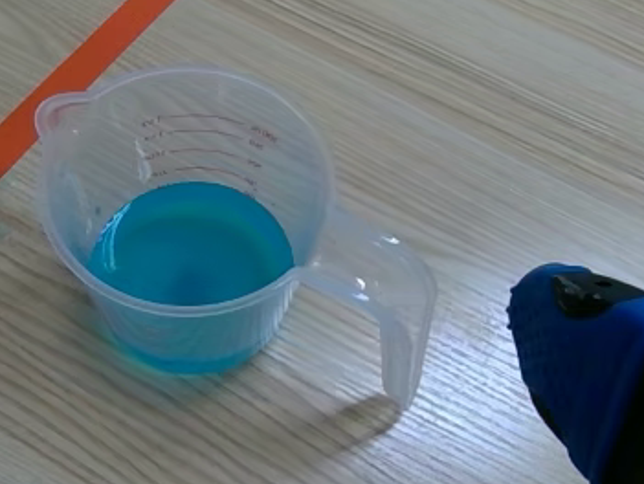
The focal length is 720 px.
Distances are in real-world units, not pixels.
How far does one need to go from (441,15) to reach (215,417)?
0.812ft

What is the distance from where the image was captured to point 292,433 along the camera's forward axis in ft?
0.906

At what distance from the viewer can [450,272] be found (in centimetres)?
32.0

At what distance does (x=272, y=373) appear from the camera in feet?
0.942

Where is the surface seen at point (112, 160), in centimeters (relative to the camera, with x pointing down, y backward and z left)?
(-3.0, -25.9, 7.6)

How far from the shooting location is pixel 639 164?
14.33 inches

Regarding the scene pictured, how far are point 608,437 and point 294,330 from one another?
0.693ft

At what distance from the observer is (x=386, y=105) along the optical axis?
14.18 inches

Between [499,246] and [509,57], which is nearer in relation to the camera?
[499,246]

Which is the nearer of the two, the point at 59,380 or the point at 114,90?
the point at 114,90

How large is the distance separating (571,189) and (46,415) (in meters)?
0.257

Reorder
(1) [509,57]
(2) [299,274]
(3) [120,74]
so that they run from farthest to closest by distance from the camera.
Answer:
(1) [509,57]
(3) [120,74]
(2) [299,274]

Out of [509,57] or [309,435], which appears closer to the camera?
[309,435]

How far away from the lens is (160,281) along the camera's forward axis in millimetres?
279

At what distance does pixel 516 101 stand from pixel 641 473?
1.007 ft

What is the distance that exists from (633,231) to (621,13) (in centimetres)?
14.3

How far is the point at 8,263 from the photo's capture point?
294 millimetres

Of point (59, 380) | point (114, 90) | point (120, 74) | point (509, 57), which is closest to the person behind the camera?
point (114, 90)

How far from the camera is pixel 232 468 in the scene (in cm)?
26.7

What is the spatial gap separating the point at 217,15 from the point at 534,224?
19.1cm

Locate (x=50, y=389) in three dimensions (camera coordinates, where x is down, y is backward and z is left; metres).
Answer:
(0.057, -0.271, 0.106)

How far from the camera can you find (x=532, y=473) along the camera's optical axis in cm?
28.2

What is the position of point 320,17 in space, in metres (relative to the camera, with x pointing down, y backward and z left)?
(-0.118, -0.383, 0.001)
